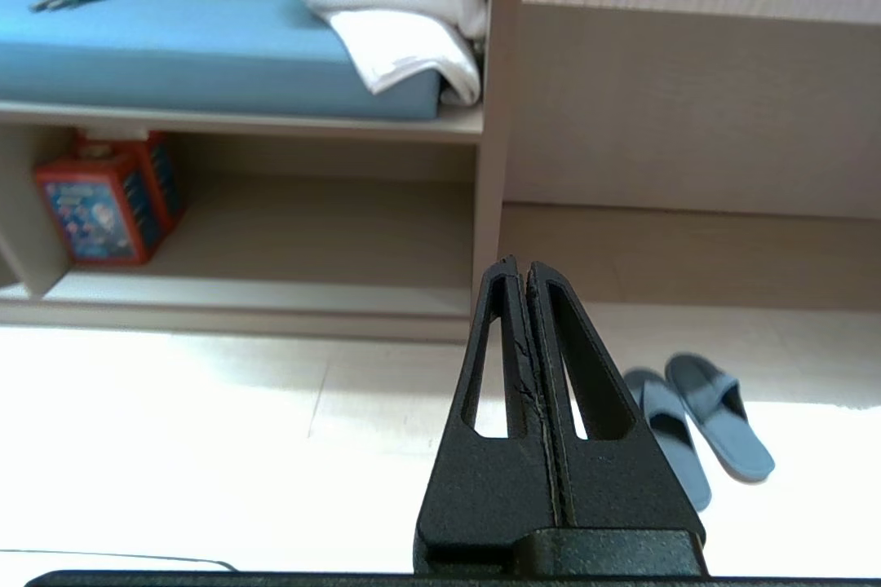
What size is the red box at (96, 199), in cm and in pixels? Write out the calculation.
Real span ≈ 20.1 cm
Endpoints: (83, 159), (119, 263)
Span in the image = √((119 - 83)² + (263 - 159)²) = 110 px
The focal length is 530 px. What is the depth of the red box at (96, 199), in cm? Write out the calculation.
Depth = focal length × real span / span in the image = 530 × 20.1 / 110 = 96.8 cm
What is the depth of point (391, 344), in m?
1.017
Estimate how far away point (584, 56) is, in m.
1.193
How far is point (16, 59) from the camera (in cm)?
70.3
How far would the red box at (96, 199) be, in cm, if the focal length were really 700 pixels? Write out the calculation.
Depth = focal length × real span / span in the image = 700 × 20.1 / 110 = 127.9 cm
